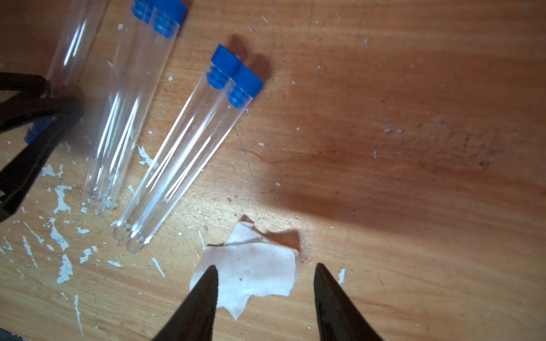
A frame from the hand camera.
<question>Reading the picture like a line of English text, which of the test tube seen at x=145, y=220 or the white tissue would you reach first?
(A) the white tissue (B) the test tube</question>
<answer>B</answer>
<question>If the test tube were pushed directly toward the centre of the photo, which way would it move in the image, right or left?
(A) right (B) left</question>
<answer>A</answer>
